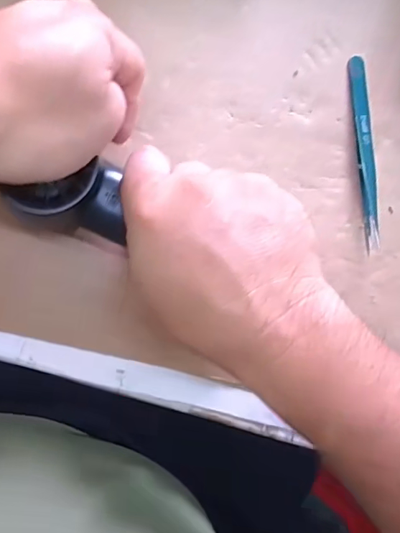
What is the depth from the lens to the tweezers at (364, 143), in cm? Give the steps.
Edge pixels: (355, 55), (375, 248)
Actual size across the line of sight ≈ 13.0 cm
Size in pixels = sqrt((375 - 355)^2 + (248 - 55)^2) = 194 px
Focal length ≈ 440 px
Depth = focal length * actual size / size in pixels = 440 * 13.0 / 194 = 29.5 cm
